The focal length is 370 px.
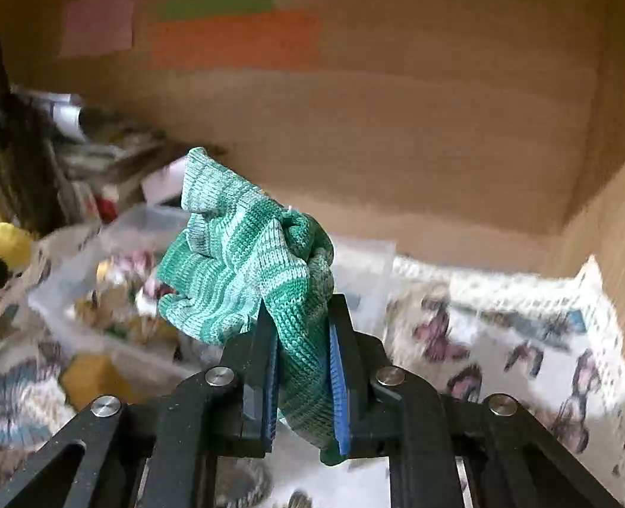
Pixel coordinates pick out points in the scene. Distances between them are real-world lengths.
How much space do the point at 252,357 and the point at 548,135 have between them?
38.5 centimetres

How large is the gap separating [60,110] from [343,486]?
1.378 ft

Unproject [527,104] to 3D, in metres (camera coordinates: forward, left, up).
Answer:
(0.310, -0.226, 0.148)

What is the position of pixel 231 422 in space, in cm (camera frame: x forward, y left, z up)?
(7.0, 1.7, -3.6)

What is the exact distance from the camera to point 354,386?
0.078m

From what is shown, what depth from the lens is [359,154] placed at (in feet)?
1.267

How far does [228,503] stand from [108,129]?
411 mm

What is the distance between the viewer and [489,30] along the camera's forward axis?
28.1 centimetres

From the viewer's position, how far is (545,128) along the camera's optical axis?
31.7cm

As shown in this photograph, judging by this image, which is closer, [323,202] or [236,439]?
[236,439]

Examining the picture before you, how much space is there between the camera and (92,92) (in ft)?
1.345

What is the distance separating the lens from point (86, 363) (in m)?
0.181

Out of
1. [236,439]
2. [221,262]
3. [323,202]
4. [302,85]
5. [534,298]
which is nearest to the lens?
[236,439]

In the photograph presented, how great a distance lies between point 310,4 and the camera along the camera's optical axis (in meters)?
0.308

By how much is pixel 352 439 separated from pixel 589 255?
0.360m

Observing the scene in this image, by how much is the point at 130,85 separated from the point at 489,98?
0.431 m

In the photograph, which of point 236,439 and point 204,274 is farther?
point 204,274

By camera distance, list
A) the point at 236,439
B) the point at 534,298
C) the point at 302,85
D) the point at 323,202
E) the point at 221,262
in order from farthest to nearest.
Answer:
the point at 323,202, the point at 302,85, the point at 534,298, the point at 221,262, the point at 236,439

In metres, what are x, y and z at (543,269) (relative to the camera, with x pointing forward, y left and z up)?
(0.394, -0.289, -0.026)

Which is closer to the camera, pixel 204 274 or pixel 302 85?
pixel 204 274

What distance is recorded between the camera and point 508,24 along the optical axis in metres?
0.271

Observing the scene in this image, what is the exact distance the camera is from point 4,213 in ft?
1.123

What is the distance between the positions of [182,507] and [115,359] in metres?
0.200
